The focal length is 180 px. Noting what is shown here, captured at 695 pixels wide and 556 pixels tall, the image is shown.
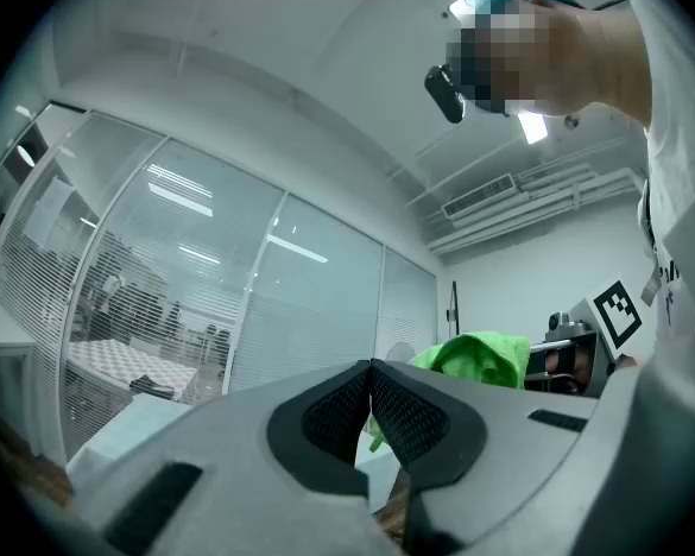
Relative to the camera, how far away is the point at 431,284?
224.9cm

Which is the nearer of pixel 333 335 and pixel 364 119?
pixel 333 335

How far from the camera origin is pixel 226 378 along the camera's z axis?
874 mm

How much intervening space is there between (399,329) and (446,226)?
169.3 cm

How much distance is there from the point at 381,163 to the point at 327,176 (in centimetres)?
89.8

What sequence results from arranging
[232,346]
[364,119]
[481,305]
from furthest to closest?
[481,305], [364,119], [232,346]

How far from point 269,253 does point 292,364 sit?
2.504ft

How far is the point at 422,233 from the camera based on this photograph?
236.1 centimetres

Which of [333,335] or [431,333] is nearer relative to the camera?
[333,335]

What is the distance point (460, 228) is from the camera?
1.963m

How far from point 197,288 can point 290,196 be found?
0.951 metres

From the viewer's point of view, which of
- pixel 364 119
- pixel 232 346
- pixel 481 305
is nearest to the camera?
pixel 232 346

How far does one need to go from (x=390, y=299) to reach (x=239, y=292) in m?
1.306

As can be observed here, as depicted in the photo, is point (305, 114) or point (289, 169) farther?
point (305, 114)

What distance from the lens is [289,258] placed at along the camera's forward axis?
4.176 feet

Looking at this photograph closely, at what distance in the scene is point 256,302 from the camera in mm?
1090

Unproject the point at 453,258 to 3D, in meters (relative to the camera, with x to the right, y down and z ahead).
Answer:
(1.573, -0.288, 2.401)

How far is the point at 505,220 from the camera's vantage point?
153.6 centimetres

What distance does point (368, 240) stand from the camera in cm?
175.1

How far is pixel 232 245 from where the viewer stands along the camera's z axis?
1066 mm

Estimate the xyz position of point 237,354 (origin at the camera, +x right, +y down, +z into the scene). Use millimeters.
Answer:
(-664, 458, 959)

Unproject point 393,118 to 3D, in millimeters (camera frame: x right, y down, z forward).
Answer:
(449, -1668, 1442)

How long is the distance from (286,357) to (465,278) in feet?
7.548
